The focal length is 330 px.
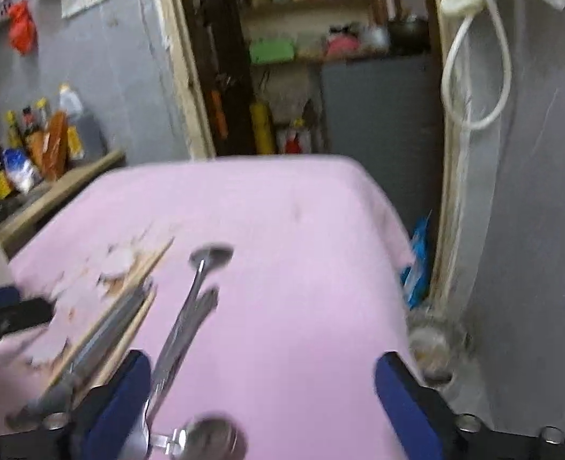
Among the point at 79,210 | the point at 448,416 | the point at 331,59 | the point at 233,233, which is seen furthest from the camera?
the point at 331,59

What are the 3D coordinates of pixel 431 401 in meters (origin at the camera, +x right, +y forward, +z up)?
(0.043, 0.076, -0.046)

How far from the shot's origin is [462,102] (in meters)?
0.72

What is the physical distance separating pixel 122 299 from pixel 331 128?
41.70 inches

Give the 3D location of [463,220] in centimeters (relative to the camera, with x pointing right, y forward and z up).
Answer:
(54.5, 88.8, 4.1)

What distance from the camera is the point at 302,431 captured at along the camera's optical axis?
14.3 centimetres

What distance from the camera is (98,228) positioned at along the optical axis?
1.285 feet

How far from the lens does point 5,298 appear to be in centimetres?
18.6

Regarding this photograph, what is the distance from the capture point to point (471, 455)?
0.05 metres

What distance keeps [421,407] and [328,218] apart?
259mm

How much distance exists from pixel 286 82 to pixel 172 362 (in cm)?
206.0

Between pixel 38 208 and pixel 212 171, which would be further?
pixel 38 208

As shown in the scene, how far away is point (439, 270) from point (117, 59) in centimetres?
118.9

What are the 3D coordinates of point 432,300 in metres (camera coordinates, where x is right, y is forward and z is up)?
(0.547, 1.085, -0.240)

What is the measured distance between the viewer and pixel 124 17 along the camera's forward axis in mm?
685

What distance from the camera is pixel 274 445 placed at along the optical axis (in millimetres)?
138

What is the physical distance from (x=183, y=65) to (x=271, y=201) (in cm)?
61.2

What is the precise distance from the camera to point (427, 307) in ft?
3.37

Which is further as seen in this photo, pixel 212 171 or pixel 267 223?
pixel 212 171

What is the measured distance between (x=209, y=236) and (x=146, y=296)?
10.0cm

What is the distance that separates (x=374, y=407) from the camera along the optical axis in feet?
0.49

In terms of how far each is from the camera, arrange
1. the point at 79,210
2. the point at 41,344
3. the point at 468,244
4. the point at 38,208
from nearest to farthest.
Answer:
the point at 41,344 → the point at 79,210 → the point at 38,208 → the point at 468,244
